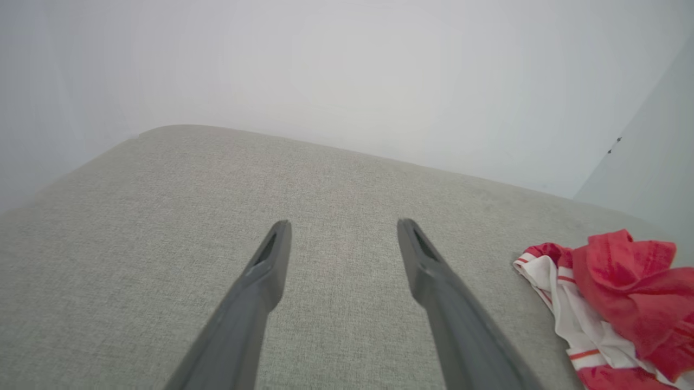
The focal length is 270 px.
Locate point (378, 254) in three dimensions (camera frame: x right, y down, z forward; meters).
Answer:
(0.033, 0.070, 0.261)

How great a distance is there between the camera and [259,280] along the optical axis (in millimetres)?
72

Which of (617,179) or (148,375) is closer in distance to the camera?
(148,375)

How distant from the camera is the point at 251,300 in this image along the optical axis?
0.221ft

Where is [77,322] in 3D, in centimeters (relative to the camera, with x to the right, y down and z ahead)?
(-18.1, 9.5, 16.8)

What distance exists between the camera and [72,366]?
0.149 m

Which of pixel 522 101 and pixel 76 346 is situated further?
pixel 522 101

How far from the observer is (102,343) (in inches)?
6.34

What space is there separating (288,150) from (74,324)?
322 mm

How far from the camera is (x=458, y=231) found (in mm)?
315

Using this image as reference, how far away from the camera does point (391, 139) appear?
2.100 ft

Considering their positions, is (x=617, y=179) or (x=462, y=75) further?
(x=617, y=179)

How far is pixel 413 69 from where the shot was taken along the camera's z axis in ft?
1.850

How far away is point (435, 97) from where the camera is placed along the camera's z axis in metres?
0.594

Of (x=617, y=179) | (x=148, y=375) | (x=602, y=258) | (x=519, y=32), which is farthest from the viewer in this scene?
(x=617, y=179)

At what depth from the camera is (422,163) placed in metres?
0.672

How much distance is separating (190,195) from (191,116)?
0.396 metres

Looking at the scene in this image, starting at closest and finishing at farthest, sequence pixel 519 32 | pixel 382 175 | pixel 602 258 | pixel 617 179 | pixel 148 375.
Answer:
pixel 148 375 → pixel 602 258 → pixel 382 175 → pixel 519 32 → pixel 617 179

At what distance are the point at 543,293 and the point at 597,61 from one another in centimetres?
60.2

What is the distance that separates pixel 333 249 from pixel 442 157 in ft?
1.632

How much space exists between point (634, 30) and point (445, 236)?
2.180 feet

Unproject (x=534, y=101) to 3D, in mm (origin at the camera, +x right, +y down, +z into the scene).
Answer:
(435, -188, 600)

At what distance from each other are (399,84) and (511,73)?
245mm
